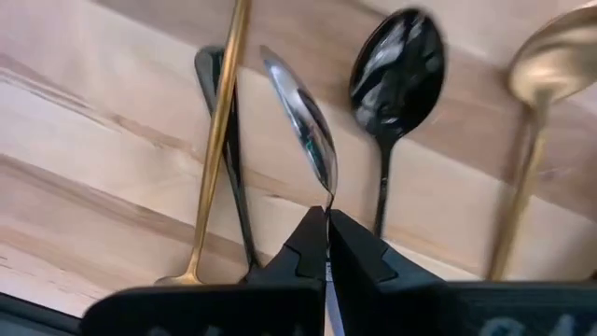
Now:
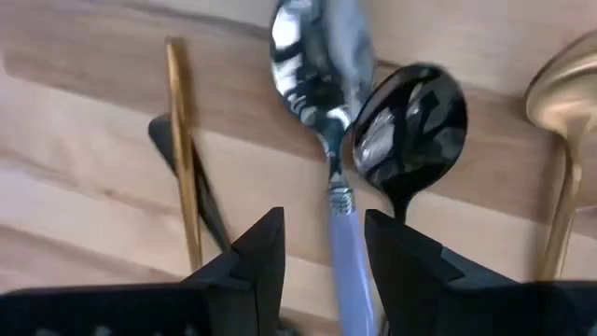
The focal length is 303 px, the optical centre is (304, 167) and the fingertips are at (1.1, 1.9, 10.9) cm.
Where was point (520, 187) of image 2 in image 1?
[496, 148]
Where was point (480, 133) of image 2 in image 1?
[469, 96]
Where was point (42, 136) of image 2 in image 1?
[60, 50]
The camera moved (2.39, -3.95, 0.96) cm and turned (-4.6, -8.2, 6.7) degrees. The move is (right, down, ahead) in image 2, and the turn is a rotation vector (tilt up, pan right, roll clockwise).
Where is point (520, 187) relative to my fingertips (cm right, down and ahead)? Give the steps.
In image 1: (496, 148)
Lens distortion: small
Without the rotation = (496, 148) rotated by (4.6, 8.2, -6.7) degrees = (561, 92)
Parallax in y = 92 - 187 = -95 px
Pixels from centre = 92 - 167 = -75 px
Depth = (focal length × move down - pixels from centre × move ahead) / parallax = (303 × (-3.95) - (-75) × 0.96) / (-95) = (-1196.85 - (-72)) / (-95) = -1124.85 / (-95) = 11.8 cm
Right of the camera = (x - centre x) × depth / focal length = (520 - 304) × 11.8 / 303 = 8.4 cm
Down from the camera = (y - centre y) × depth / focal length = (187 - 167) × 11.8 / 303 = 0.8 cm
Offset = (right, down, depth) - fingertips = (8.4, 0.8, 11.8) - (1.1, 1.9, 10.9) = (7.3, -1.1, 0.9) cm
If I closed now, would that point be between the fingertips? no
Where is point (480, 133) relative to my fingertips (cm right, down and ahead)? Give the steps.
In image 1: (469, 96)
Lens distortion: small
Without the rotation = (469, 96) rotated by (4.6, 8.2, -6.7) degrees = (523, 38)
Parallax in y = 38 - 133 = -95 px
Pixels from centre = 38 - 167 = -129 px
Depth = (focal length × move down - pixels from centre × move ahead) / parallax = (303 × (-3.95) - (-129) × 0.96) / (-95) = (-1196.85 - (-123.84)) / (-95) = -1073.01 / (-95) = 11.3 cm
Right of the camera = (x - centre x) × depth / focal length = (480 - 304) × 11.3 / 303 = 6.6 cm
Down from the camera = (y - centre y) × depth / focal length = (133 - 167) × 11.3 / 303 = -1.3 cm
Offset = (right, down, depth) - fingertips = (6.6, -1.3, 11.3) - (1.1, 1.9, 10.9) = (5.5, -3.2, 0.4) cm
If I closed now, would that point be between the fingertips? no
